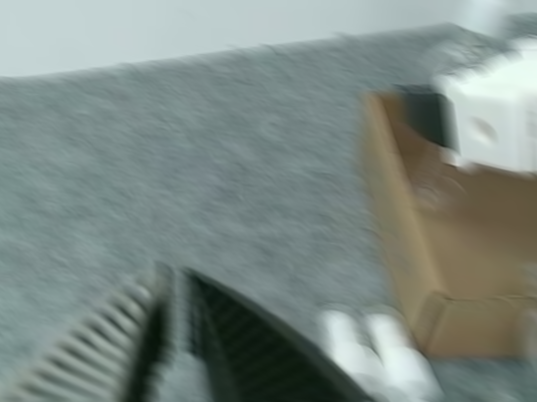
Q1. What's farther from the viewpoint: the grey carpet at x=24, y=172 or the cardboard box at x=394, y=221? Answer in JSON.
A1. {"value": "grey carpet"}

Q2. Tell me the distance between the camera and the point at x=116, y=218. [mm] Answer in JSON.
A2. {"value_mm": 360}

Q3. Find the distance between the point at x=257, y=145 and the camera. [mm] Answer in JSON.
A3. {"value_mm": 407}

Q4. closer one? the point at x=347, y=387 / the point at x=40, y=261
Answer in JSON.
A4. {"value": "point at x=347, y=387"}

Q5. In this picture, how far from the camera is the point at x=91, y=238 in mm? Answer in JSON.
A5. {"value_mm": 348}

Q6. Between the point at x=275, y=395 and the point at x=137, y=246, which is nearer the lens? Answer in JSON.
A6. {"value": "point at x=275, y=395"}

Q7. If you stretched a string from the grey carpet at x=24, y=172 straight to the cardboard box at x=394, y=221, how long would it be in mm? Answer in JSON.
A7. {"value_mm": 260}

